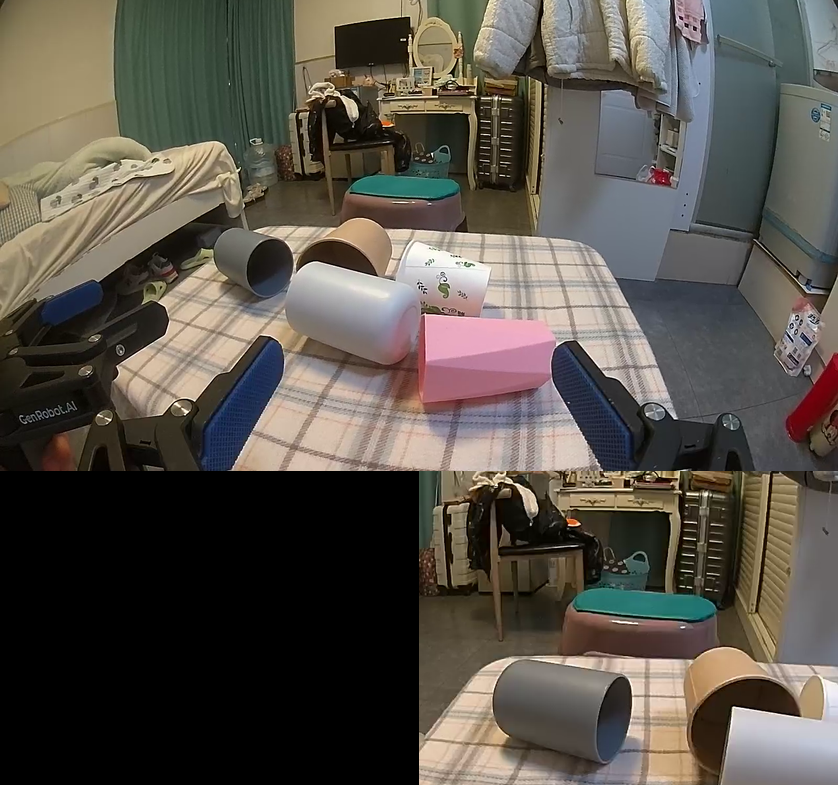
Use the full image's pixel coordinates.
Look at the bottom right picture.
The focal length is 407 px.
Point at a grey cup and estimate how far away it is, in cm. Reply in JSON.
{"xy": [562, 708], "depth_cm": 29.8}
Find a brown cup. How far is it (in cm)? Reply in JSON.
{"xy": [736, 676], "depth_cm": 28.6}
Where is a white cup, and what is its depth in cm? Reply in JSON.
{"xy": [795, 763], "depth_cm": 24.3}
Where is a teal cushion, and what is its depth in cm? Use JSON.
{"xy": [644, 605], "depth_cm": 86.7}
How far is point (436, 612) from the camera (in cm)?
227.1
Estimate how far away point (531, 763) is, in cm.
31.8
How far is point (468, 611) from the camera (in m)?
2.286
